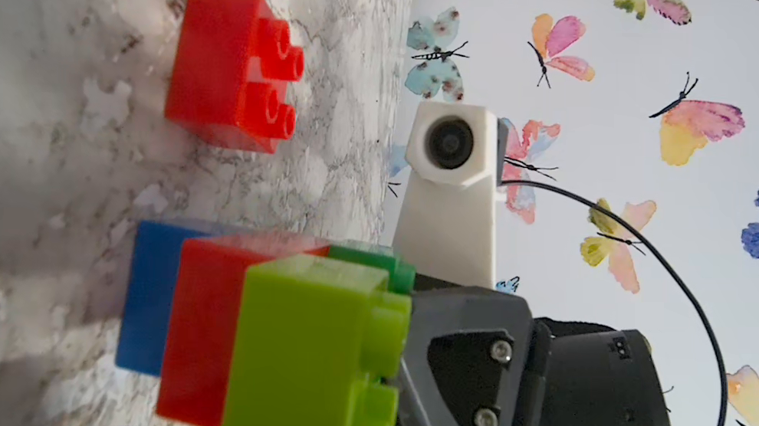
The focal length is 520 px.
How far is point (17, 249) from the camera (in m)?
0.085
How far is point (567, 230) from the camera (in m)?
0.727
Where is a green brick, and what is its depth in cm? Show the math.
Pixel: (323, 323)
Edge pixels: (230, 375), (397, 400)
Size in pixels = √((397 - 230)² + (400 - 375)²) = 169 px
Actual size ≈ 2.7 cm
Depth = focal length · actual size / size in pixels = 520 · 2.7 / 169 = 8.3 cm
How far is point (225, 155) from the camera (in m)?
0.163
